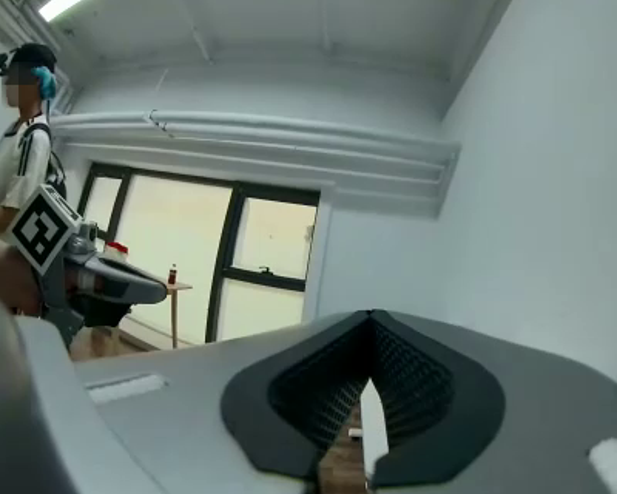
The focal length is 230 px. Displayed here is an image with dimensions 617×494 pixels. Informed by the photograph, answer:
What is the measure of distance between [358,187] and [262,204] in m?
1.033

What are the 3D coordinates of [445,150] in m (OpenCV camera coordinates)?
(0.995, -0.698, 1.399)

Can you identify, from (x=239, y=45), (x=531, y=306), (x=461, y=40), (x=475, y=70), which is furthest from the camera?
(x=239, y=45)

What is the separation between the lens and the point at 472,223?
1.152 m

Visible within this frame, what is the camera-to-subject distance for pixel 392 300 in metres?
1.841

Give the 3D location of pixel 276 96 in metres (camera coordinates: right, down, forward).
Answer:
(-0.398, -1.491, 2.088)

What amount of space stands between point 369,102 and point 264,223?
5.324 ft

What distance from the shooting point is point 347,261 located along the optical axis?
195.6 centimetres

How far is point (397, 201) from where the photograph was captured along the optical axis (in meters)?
1.919

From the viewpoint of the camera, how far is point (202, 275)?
2489 mm

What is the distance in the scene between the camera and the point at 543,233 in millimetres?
569

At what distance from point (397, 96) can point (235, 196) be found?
6.579 ft

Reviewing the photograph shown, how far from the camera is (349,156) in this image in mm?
1906

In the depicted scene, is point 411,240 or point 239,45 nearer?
point 411,240

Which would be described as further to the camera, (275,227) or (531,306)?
(275,227)

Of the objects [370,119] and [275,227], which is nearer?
[370,119]

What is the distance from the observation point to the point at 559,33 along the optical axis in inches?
11.05

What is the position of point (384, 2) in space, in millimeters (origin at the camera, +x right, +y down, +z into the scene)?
(533, -2154, 1263)

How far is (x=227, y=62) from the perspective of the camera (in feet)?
7.445

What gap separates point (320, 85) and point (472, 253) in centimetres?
213.1

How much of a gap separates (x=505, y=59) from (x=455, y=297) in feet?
4.966

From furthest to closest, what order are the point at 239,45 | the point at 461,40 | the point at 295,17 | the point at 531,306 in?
the point at 239,45, the point at 295,17, the point at 461,40, the point at 531,306

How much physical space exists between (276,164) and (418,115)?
1499mm
